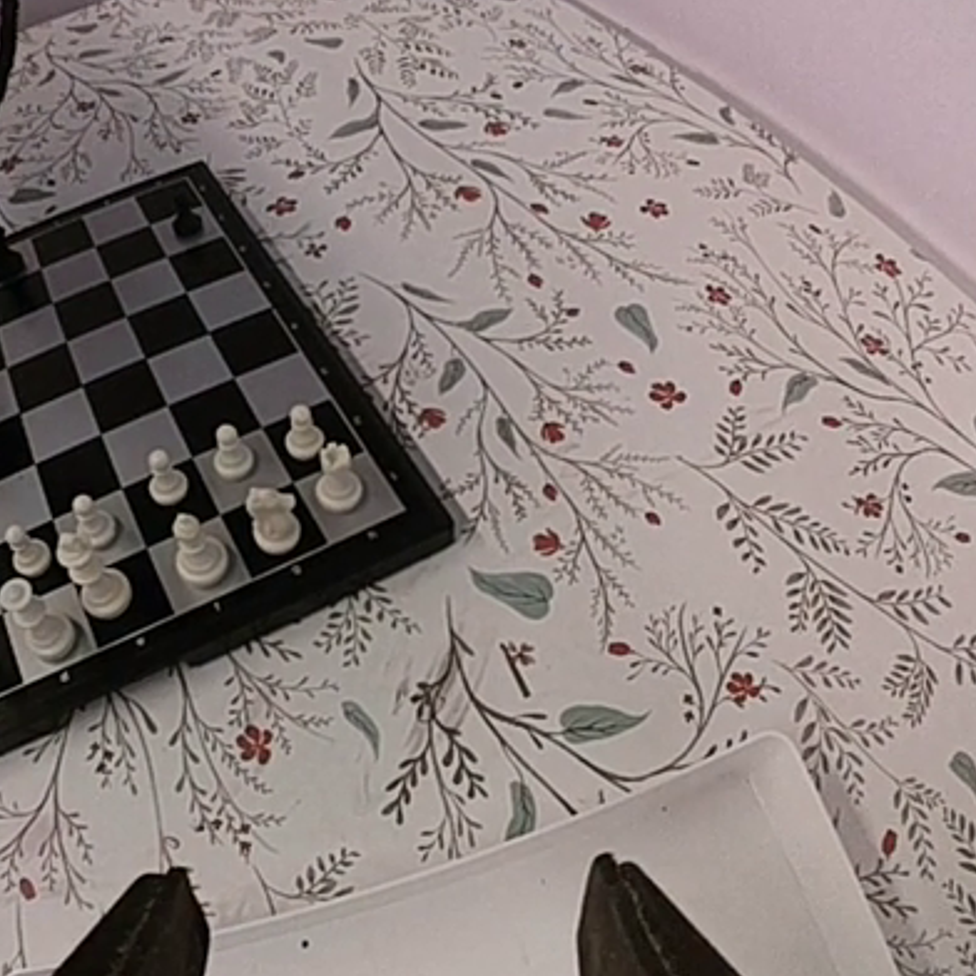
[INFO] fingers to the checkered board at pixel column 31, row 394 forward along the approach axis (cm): 28.6
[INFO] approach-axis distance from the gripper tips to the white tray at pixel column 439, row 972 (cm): 8.8
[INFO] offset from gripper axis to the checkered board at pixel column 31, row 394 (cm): left 15.7 and down 3.5
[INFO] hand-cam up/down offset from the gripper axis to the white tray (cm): down 16.0
